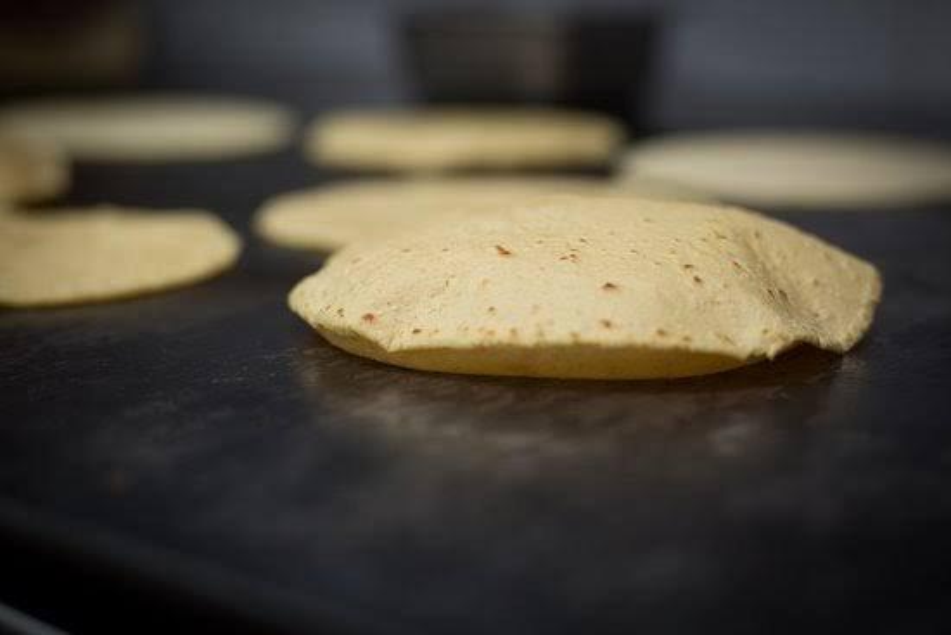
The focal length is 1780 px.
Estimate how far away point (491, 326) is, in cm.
40.6
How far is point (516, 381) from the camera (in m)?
0.409
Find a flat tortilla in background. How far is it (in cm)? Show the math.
Position in the image: (414, 205)
Edges: (255, 222), (690, 194)
Span in pixels = √((690 - 255)² + (222 - 194)²) = 436 px
True span ≈ 14.5 cm
Distance = focal length × true span / span in pixels = 1780 × 14.5 / 436 = 59.2 cm
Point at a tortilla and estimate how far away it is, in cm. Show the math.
Position in the image: (590, 289)
Edges: (289, 300), (880, 284)
Span in pixels = √((880 - 289)² + (300 - 284)²) = 591 px
True span ≈ 14.0 cm
Distance = focal length × true span / span in pixels = 1780 × 14.0 / 591 = 42.2 cm
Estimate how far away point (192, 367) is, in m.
0.428
